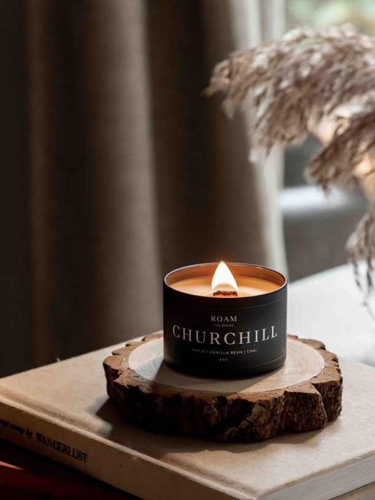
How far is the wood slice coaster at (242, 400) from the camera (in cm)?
77.0
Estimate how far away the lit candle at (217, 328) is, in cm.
78.5
